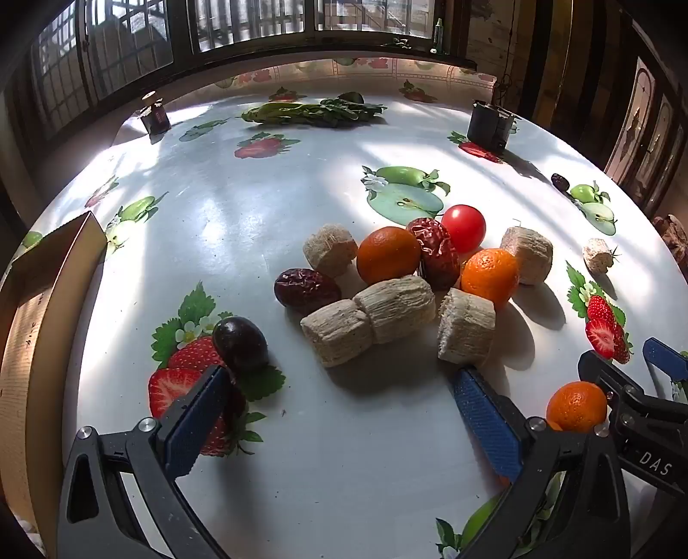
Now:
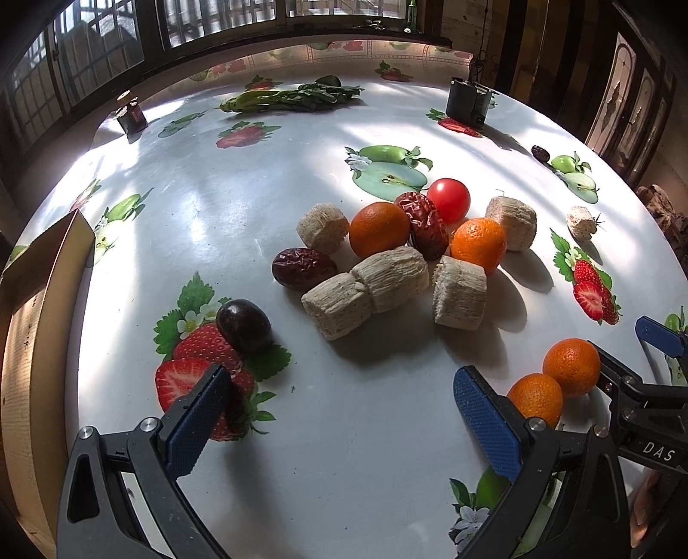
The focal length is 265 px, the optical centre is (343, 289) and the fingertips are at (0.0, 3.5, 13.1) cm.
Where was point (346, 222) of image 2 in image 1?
[354, 245]
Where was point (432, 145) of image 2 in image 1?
[451, 168]
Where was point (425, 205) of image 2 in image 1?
[438, 233]
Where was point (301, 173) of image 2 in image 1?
[316, 190]
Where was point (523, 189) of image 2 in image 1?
[541, 219]
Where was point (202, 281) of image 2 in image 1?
[205, 292]
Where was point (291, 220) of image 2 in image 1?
[300, 238]
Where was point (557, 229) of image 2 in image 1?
[574, 262]
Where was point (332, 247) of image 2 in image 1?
[339, 269]
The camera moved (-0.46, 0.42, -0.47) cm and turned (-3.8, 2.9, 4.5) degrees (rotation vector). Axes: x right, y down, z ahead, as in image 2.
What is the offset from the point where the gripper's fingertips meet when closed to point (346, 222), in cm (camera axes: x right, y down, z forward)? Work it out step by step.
Match in image 1: (354, 245)
Lens distortion: too large to triangulate
Depth ≈ 13.7 cm
Right of the camera = (x - centre x) · depth / focal length = (346 - 343) · 13.7 / 265 = 0.2 cm
Down from the camera = (y - centre y) · depth / focal length = (222 - 289) · 13.7 / 265 = -3.5 cm
Offset = (right, down, depth) - fingertips = (0.2, -3.5, 13.7) - (0.0, 3.5, 13.1) = (0.2, -7.0, 0.6) cm
Between the fingers? no
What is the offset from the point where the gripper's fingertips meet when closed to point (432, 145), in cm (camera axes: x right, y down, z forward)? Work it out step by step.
Match in image 1: (451, 168)
Lens distortion: too large to triangulate
Depth ≈ 23.1 cm
Right of the camera ≈ 9.1 cm
Down from the camera ≈ -14.8 cm
Offset = (right, down, depth) - fingertips = (9.1, -14.8, 23.1) - (0.0, 3.5, 13.1) = (9.1, -18.3, 10.0) cm
Between the fingers? no
